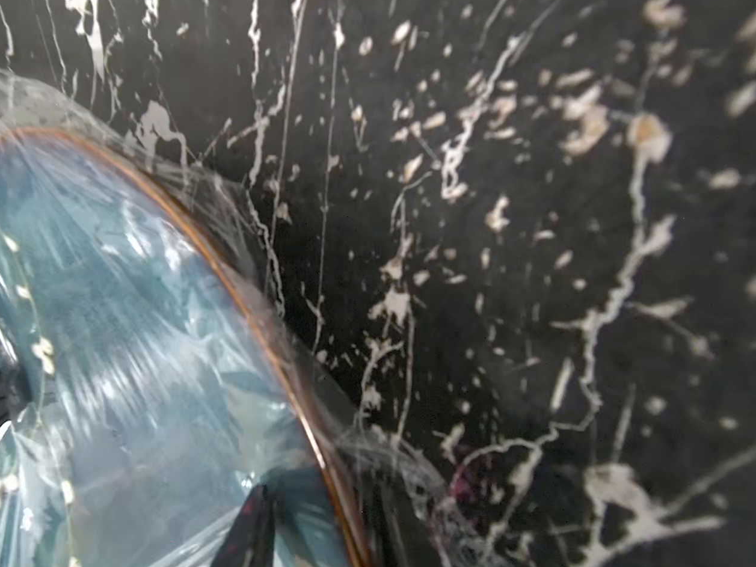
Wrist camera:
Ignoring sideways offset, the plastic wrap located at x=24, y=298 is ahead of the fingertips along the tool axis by 5.7 cm.
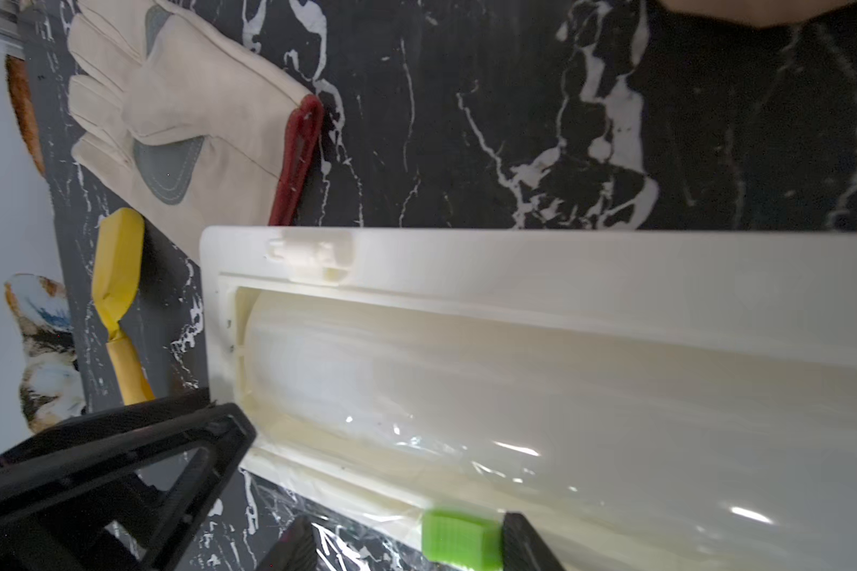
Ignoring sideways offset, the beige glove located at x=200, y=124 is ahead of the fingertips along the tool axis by 19.0 cm.
